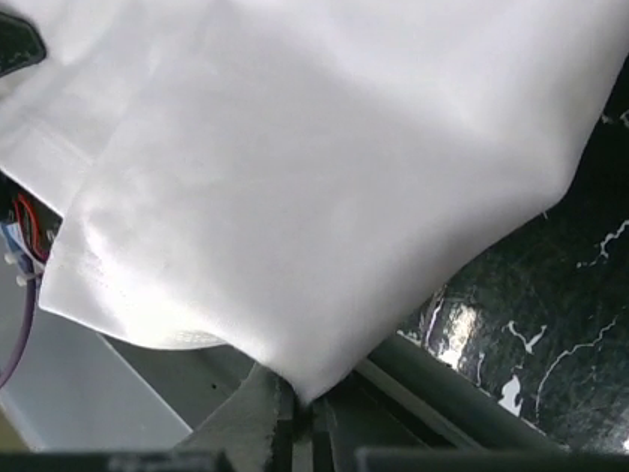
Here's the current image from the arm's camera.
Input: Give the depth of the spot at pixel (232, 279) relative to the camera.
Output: about 137 millimetres
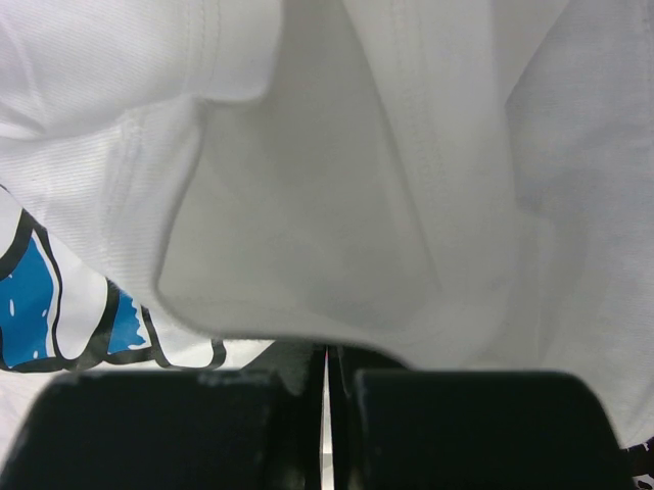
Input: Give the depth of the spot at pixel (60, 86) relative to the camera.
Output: about 121 millimetres
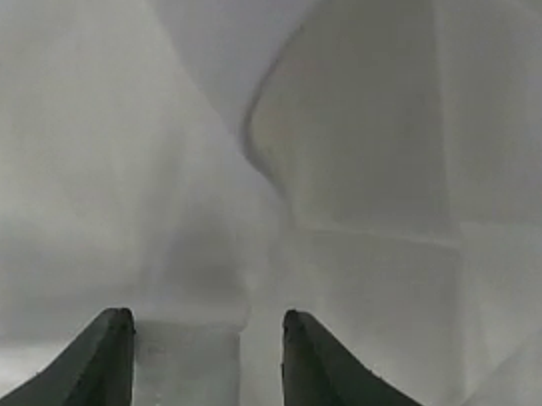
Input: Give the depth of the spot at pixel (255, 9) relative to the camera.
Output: about 135 millimetres
